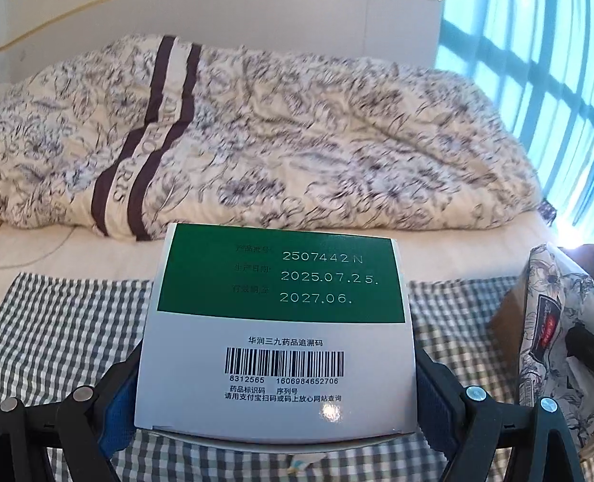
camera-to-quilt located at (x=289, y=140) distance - 0.63m
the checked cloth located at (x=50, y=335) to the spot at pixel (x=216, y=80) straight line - 0.74m
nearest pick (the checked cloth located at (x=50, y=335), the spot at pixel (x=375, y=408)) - the spot at pixel (x=375, y=408)
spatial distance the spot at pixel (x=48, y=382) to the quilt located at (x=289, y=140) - 0.64m
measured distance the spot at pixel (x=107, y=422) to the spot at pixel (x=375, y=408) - 0.08m
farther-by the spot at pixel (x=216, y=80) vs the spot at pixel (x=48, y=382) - 0.47m
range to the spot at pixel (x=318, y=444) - 0.07m
